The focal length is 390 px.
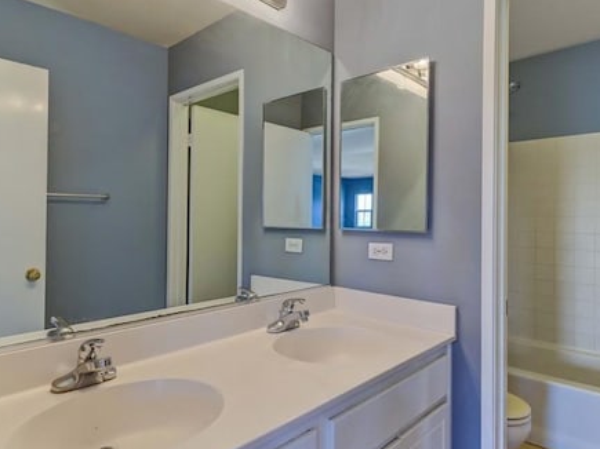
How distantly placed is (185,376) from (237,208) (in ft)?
2.40

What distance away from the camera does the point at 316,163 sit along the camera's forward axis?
1804mm

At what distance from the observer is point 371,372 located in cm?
107

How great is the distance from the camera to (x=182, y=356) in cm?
115

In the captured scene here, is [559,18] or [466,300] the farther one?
[559,18]

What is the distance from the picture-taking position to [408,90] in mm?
1574

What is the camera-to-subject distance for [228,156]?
1527mm

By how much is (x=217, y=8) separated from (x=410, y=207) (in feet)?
3.42

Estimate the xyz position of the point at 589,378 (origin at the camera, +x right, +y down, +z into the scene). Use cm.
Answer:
(178, 95, 250)

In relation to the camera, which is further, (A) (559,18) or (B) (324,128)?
(A) (559,18)

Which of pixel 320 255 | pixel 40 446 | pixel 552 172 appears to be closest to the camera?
pixel 40 446

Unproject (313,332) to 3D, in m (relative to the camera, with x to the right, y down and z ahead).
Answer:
(0.05, 0.42, 1.49)

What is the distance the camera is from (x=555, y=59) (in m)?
2.67

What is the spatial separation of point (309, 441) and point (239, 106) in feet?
4.01

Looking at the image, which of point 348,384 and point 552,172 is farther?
point 552,172

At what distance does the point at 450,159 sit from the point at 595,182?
1683mm

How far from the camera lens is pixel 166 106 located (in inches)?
51.7

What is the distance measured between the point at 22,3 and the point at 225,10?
0.65 metres

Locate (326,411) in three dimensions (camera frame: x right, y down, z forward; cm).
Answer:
(6, 44, 91)

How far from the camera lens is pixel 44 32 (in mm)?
1030

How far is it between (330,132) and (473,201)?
721mm

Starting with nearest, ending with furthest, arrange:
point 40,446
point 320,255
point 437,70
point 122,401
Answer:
point 40,446 → point 122,401 → point 437,70 → point 320,255

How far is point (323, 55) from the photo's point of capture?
179 centimetres
